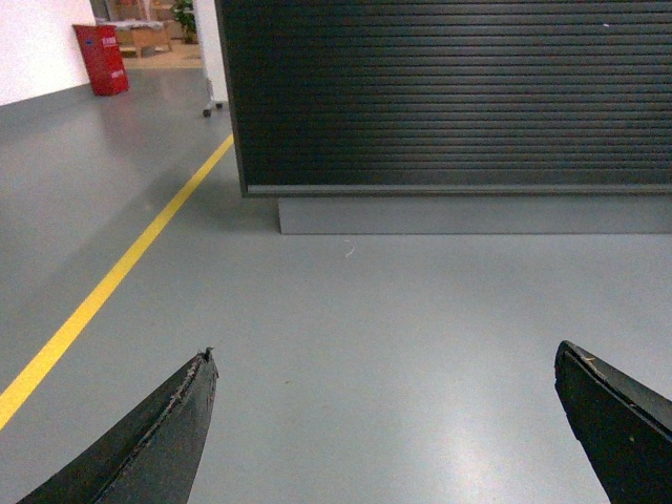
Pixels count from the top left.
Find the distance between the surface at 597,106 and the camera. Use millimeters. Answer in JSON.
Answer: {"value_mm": 1089}
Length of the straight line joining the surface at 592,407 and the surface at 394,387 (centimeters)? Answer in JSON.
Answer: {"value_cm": 77.8}
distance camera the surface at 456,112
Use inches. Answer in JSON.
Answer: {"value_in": 44.6}
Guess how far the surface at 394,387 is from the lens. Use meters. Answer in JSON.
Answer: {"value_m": 0.831}
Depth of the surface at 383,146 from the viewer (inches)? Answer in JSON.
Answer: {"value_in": 45.3}
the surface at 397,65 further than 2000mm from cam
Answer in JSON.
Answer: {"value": false}
